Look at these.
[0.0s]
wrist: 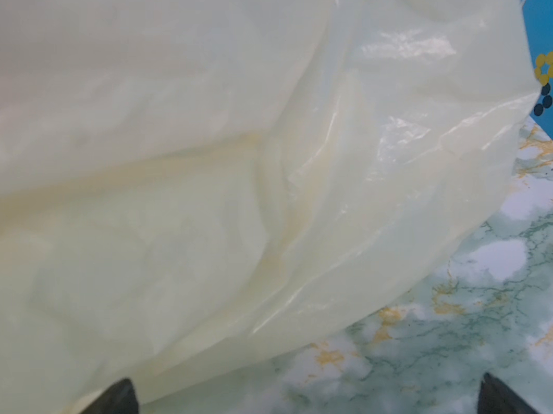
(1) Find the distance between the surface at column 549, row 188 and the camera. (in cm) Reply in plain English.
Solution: 23.6 centimeters from the camera.
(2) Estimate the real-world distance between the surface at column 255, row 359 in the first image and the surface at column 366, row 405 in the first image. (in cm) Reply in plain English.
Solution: 5.4 centimeters or so.
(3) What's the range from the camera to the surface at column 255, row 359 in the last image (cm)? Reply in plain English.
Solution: Its depth is about 17.0 centimeters.
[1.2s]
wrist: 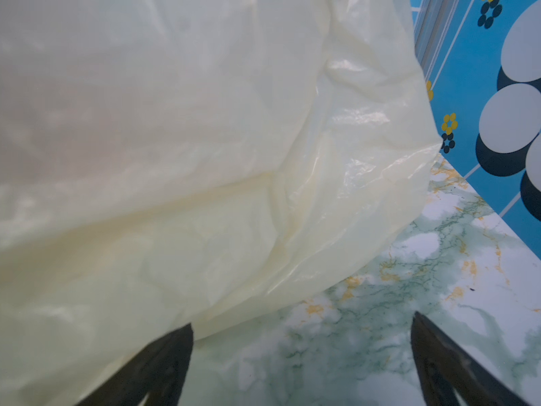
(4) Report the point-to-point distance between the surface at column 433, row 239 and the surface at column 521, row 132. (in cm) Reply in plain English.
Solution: Roughly 18.2 centimeters.
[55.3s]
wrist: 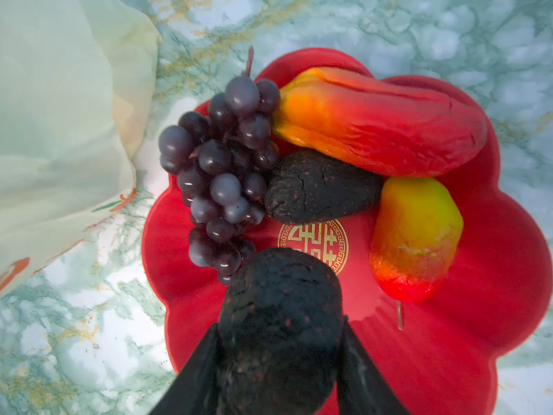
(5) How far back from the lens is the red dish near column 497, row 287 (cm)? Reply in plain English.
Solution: Looks like 13.7 centimeters.
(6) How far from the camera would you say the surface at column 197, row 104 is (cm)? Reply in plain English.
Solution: That's 22.7 centimeters.
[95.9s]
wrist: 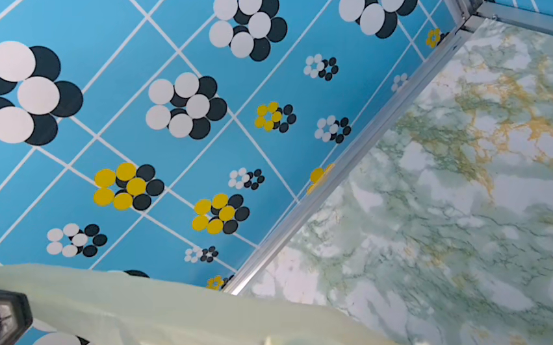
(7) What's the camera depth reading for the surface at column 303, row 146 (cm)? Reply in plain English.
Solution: Somewhere near 74.3 centimeters.
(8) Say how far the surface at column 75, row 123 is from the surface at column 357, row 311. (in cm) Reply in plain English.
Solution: My estimate is 43.2 centimeters.
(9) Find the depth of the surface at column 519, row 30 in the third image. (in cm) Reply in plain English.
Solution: Its depth is about 16.4 centimeters.
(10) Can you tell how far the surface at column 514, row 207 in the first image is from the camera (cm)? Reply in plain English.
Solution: Around 22.6 centimeters.
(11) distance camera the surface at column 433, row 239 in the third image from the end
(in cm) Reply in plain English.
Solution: It's roughly 20.3 centimeters from the lens.
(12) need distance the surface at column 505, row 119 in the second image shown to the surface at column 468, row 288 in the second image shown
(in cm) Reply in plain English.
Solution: Approximately 22.6 centimeters.
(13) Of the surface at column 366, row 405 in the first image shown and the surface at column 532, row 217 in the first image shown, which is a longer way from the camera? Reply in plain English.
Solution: The surface at column 532, row 217 in the first image shown is more distant.
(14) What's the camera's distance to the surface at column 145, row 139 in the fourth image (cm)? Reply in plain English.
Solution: Its depth is about 61.0 centimeters.
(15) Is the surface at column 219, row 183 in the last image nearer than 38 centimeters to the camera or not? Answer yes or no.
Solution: No.
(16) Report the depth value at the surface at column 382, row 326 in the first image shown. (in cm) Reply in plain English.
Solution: Looks like 17.9 centimeters.
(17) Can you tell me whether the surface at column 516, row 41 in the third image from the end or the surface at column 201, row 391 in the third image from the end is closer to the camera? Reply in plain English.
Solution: The surface at column 201, row 391 in the third image from the end, by the look of it.
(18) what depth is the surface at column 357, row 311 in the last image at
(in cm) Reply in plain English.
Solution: It's about 58.1 centimeters away.
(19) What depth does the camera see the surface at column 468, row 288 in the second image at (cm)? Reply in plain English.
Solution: It's 17.0 centimeters away.
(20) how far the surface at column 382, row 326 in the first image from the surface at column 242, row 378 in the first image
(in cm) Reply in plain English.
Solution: Somewhere around 7.4 centimeters.
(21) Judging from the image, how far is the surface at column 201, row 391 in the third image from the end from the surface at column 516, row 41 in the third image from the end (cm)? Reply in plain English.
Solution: 44.8 centimeters or so.
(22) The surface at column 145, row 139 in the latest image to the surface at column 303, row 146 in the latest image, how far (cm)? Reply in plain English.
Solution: Around 26.8 centimeters, point to point.
